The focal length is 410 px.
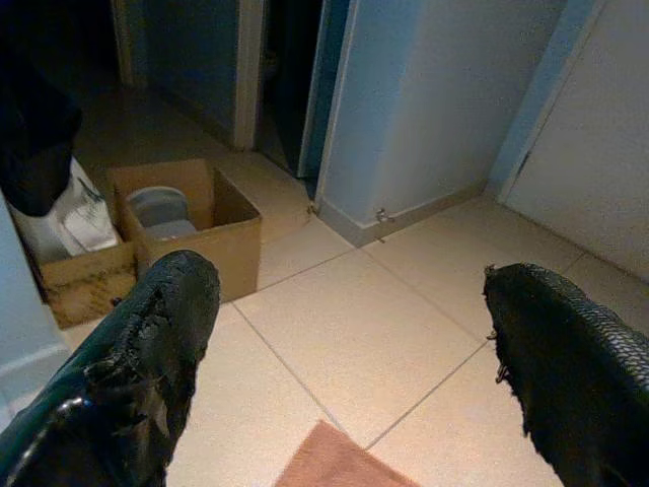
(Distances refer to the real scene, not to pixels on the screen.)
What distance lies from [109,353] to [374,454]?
0.917 meters

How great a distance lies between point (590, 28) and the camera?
4.527ft

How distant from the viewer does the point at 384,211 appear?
4.508 feet

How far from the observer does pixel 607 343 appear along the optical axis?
0.063 meters

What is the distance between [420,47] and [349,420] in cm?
93.4

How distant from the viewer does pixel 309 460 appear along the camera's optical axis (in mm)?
831

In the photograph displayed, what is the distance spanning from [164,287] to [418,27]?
3.685 ft

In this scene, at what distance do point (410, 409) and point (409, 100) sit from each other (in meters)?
0.807

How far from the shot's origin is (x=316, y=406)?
92.2cm

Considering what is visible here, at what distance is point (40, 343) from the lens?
2.725ft

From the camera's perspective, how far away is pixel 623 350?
60 mm

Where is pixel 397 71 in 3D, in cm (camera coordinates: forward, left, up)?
(109.8, -19.4, 44.7)

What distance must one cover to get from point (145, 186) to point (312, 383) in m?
0.692

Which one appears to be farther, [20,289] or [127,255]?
[127,255]

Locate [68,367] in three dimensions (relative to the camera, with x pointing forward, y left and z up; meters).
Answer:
(0.063, 0.039, -0.020)

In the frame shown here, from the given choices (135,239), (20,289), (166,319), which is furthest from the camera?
(135,239)

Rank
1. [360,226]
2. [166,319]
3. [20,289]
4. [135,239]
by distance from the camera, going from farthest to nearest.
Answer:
[360,226] → [135,239] → [20,289] → [166,319]

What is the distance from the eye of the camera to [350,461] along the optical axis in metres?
0.840

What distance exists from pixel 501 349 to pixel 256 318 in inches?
40.55

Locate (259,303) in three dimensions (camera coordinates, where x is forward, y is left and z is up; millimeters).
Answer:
(1126, 179, -177)

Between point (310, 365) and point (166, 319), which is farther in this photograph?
point (310, 365)

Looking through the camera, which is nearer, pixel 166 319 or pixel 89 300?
pixel 166 319

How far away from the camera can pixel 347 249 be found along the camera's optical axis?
1.364 m
